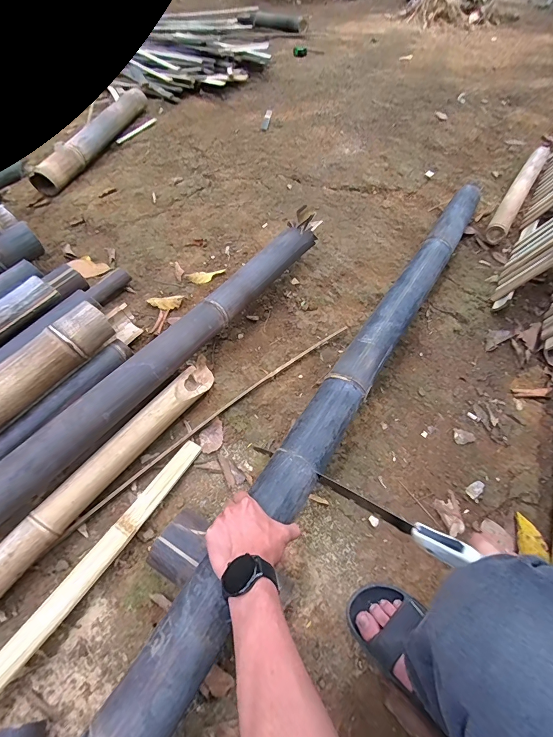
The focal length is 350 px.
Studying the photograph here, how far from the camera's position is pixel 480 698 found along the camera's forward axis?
182 mm

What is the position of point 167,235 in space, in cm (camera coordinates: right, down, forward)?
(-34.0, -41.5, 108.2)

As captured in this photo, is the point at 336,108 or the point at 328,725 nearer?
the point at 328,725

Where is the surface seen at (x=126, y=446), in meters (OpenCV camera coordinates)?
(-0.276, 0.143, 0.638)

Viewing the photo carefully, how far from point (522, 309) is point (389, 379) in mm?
463

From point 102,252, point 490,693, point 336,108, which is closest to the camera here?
point 490,693

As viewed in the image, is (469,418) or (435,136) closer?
(469,418)

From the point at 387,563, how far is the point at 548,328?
0.694 metres

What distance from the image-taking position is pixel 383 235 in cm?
109.0

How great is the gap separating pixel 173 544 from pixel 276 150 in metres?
1.451

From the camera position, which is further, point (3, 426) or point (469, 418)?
point (469, 418)

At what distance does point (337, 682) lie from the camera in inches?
20.52

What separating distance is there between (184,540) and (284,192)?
112.9 cm

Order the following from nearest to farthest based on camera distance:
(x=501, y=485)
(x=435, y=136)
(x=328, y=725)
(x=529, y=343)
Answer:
(x=328, y=725) → (x=501, y=485) → (x=529, y=343) → (x=435, y=136)

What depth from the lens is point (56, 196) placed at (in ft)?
4.015

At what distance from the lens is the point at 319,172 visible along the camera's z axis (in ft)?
4.243

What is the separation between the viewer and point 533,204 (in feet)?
3.709

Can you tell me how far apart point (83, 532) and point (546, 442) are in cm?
93.5

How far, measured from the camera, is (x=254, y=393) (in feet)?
2.518

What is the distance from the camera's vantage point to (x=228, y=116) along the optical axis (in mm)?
1562

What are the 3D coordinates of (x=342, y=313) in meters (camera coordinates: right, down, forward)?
(0.169, -0.140, 0.895)

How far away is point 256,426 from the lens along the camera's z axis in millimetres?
730

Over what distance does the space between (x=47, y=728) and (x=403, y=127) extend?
206.4cm
